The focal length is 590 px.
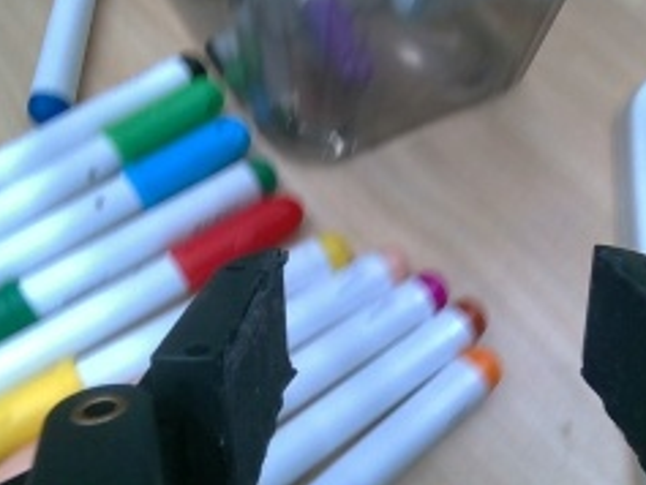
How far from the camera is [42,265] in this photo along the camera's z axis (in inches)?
7.76

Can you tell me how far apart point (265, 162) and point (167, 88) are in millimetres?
50

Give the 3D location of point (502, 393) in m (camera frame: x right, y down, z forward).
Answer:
(0.059, 0.050, 0.188)

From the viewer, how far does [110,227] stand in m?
0.205

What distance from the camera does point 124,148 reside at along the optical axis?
0.217 m

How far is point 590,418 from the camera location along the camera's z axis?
184 millimetres

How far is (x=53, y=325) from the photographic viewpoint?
0.186 metres

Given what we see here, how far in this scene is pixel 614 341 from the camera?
8.7cm

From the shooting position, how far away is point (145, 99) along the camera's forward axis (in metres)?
0.229

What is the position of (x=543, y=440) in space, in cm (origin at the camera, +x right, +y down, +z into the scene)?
(7.0, 6.3, 18.1)

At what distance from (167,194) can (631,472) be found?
0.178 metres

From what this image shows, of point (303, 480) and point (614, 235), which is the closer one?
point (303, 480)

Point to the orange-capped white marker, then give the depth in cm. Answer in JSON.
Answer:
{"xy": [369, 470], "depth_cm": 16.6}

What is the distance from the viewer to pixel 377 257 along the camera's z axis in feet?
0.646

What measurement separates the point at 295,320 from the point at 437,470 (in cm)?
6.3

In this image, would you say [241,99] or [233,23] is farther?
[241,99]

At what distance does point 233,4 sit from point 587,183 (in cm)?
15.0
